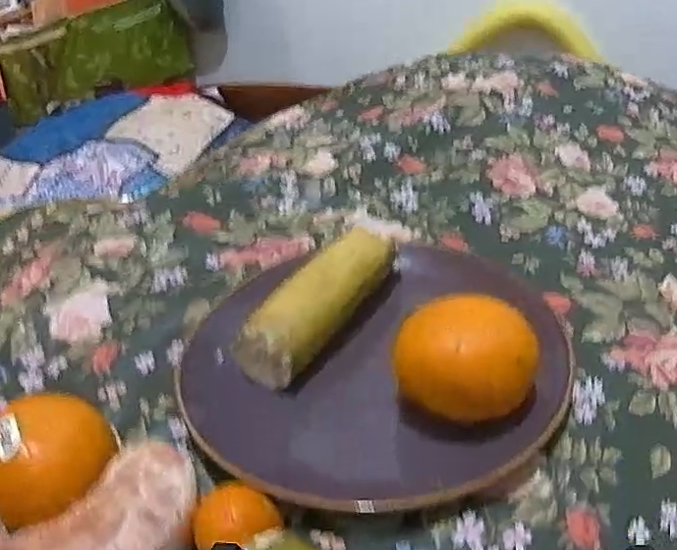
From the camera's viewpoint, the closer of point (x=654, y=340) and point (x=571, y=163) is point (x=654, y=340).
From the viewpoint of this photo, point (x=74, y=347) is 33.0 centimetres away.
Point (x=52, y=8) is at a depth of 138.4 centimetres.
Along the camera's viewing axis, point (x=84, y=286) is 36.3 centimetres out.
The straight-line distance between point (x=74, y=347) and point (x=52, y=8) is 144.5 centimetres.
